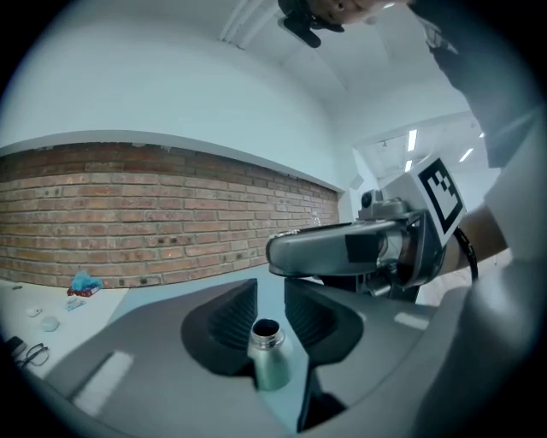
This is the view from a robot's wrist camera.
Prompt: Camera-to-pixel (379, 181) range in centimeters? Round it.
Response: Seen from the camera, pixel (379, 181) lies at a depth of 459 centimeters.

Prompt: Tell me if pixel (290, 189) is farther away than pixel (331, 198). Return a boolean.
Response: False

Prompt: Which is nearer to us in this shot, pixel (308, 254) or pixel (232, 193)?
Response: Between pixel (308, 254) and pixel (232, 193), the one more in the foreground is pixel (308, 254).

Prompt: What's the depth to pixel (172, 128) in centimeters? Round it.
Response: In this image, the depth of pixel (172, 128) is roughly 39 centimeters.

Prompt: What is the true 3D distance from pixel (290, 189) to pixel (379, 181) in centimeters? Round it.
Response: The distance from pixel (290, 189) to pixel (379, 181) is 602 centimeters.

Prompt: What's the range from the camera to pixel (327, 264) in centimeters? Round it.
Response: From where the picture was taken, pixel (327, 264) is about 7 centimeters away.

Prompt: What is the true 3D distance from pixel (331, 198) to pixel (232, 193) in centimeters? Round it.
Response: A straight line from pixel (331, 198) to pixel (232, 193) would be 126 centimeters long.

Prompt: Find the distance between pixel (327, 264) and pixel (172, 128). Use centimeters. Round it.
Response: distance from pixel (327, 264) to pixel (172, 128) is roughly 70 centimeters

